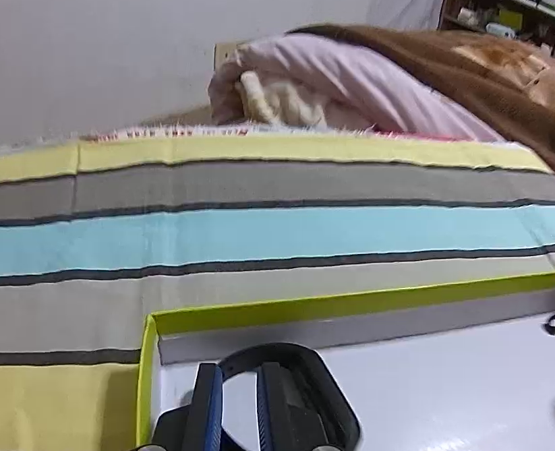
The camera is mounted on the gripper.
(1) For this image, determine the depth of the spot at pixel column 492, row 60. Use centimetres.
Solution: 78.8 centimetres
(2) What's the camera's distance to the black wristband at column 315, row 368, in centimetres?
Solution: 15.7 centimetres
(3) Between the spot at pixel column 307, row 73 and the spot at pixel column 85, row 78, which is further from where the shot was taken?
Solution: the spot at pixel column 85, row 78
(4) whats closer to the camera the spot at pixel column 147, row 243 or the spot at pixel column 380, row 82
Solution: the spot at pixel column 147, row 243
